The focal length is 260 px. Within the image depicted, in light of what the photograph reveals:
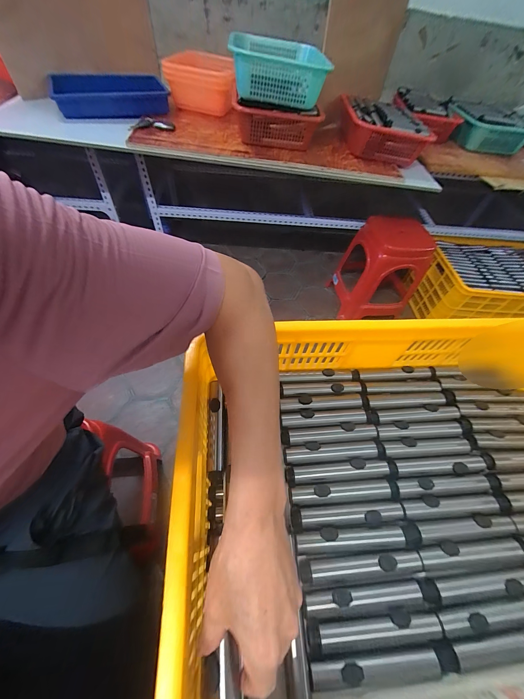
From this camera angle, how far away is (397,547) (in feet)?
1.11

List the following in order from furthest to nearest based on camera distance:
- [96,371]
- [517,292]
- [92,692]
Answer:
1. [517,292]
2. [92,692]
3. [96,371]

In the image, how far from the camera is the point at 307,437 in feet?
1.35

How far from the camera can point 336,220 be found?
4.053 feet

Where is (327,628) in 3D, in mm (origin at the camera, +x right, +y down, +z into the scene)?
(73, 313, 296)

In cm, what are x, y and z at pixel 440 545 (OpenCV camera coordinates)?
(23.1, 25.4, 34.1)

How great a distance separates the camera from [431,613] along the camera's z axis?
1.010ft

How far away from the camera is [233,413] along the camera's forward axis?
0.794 feet

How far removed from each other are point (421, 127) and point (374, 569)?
123.2cm

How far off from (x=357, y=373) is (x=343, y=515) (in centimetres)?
23.3

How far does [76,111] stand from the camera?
2.920 ft

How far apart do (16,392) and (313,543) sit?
35.9 centimetres

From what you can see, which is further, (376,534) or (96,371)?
(376,534)

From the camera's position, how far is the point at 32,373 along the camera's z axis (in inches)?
7.68

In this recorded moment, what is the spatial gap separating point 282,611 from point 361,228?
4.370 ft

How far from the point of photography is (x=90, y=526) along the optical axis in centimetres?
40.4

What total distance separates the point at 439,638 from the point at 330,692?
134mm

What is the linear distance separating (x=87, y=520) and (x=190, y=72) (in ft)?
4.18

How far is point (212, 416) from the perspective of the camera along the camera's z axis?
1.352 ft

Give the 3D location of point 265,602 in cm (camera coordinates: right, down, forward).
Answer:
(0.3, 19.7, 20.5)

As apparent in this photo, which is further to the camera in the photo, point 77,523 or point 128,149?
point 128,149

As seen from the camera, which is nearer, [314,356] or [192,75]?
[314,356]

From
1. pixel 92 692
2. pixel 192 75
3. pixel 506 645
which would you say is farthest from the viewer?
pixel 192 75
